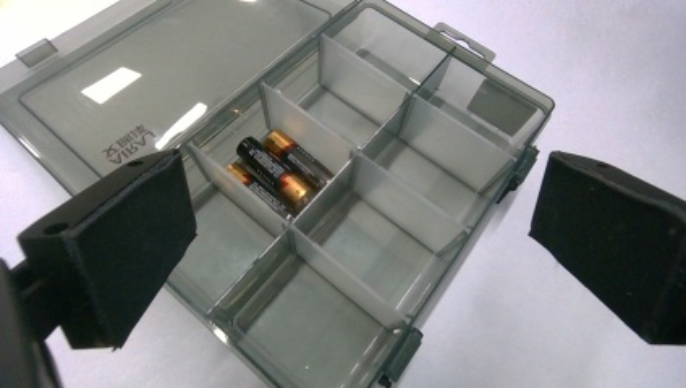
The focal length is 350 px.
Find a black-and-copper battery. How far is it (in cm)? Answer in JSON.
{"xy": [275, 173], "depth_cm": 19.1}
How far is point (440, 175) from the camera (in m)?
0.21
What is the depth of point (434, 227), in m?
0.17
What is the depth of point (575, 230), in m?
0.08
